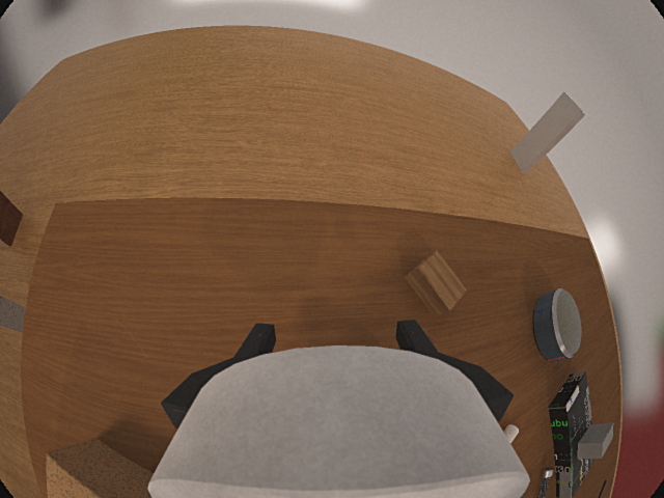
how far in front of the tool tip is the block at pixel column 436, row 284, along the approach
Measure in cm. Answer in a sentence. The along-axis distance from the fingertips to the block at pixel column 436, row 284 works out to 5.5 centimetres.
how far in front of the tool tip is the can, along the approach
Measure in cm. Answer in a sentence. The along-axis distance from the fingertips to the can works out to 4.7 centimetres.
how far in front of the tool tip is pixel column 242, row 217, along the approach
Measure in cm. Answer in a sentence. The along-axis distance from the fingertips to pixel column 242, row 217 works out to 7.6 centimetres.
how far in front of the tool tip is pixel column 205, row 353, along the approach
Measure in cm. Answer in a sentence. The along-axis distance from the fingertips to pixel column 205, row 353 works out to 0.8 centimetres.
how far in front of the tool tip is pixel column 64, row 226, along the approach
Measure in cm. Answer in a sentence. The along-axis distance from the fingertips to pixel column 64, row 226 works out to 2.6 centimetres.
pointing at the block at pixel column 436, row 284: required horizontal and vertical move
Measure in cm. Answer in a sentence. You point straight at the block at pixel column 436, row 284 after moving 7.6 centimetres to the right and 0.3 centimetres up.
